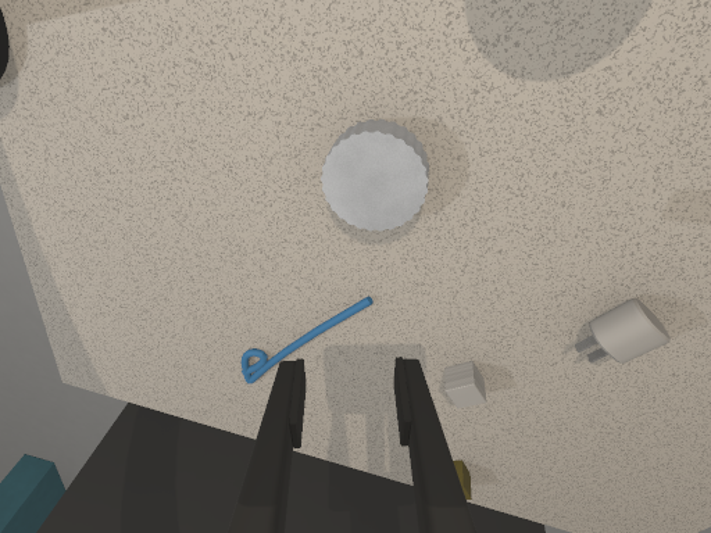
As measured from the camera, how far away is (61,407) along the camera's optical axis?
214.8cm

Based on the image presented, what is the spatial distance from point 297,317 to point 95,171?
6.34 inches

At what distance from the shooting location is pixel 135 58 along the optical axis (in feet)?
0.701

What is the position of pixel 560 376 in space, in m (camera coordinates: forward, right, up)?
(0.298, 0.147, -0.079)

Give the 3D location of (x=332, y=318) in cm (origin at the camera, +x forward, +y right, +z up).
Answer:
(29.5, -1.6, -3.7)

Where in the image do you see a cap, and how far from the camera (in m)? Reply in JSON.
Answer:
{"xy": [375, 175], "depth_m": 0.209}

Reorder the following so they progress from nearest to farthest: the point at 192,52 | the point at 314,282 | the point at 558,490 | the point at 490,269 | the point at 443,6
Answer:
the point at 443,6
the point at 192,52
the point at 490,269
the point at 314,282
the point at 558,490

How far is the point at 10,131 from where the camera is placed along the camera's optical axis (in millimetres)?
251

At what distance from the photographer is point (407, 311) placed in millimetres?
285

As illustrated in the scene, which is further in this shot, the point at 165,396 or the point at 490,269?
the point at 165,396

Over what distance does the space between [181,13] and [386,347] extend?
0.238m

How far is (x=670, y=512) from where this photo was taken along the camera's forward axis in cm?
37.6

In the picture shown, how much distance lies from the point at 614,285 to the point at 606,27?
0.465 ft

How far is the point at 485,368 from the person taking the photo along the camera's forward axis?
30.5cm

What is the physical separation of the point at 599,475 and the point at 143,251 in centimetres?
41.4

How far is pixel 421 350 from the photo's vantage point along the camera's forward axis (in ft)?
1.001

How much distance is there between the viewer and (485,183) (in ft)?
0.730

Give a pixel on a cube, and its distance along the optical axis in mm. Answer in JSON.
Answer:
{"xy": [464, 385], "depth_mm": 289}

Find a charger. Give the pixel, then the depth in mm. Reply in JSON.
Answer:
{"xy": [625, 333], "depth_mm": 237}

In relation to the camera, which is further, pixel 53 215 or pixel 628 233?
pixel 53 215
